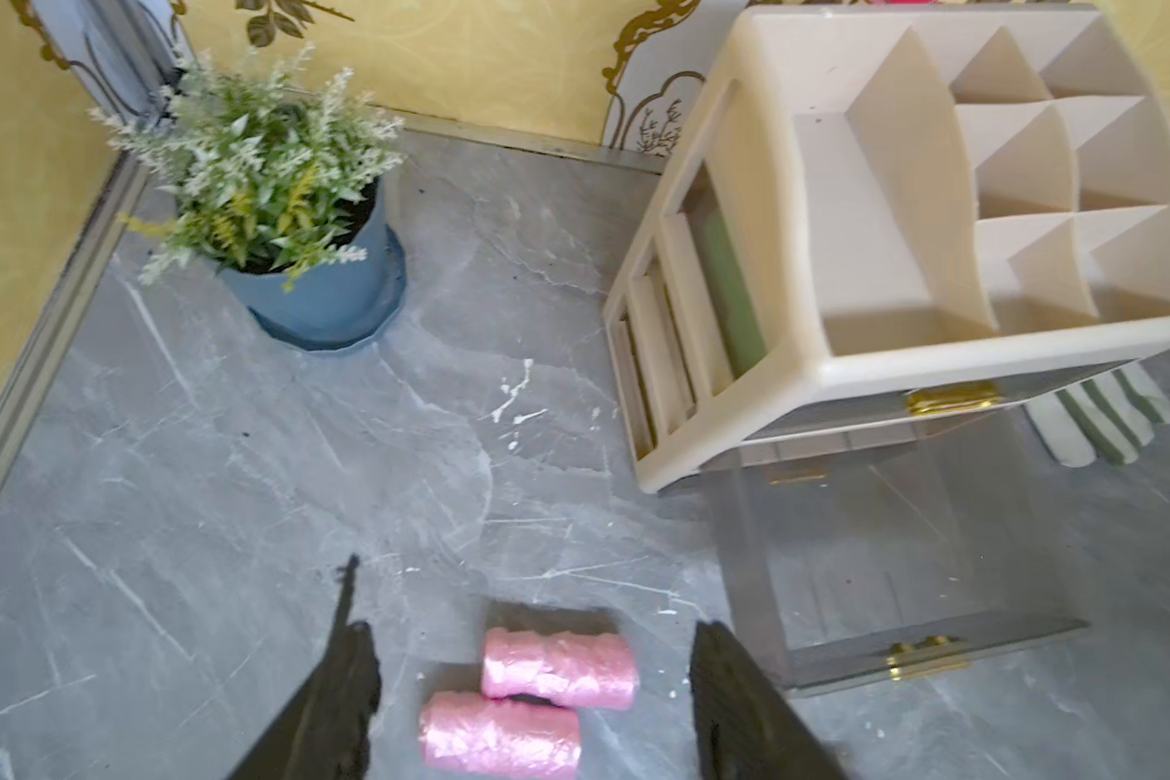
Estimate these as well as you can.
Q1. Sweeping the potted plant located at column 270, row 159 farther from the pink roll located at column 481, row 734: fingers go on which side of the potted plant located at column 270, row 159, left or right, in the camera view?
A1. right

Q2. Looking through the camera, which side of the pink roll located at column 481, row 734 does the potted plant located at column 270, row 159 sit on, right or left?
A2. left

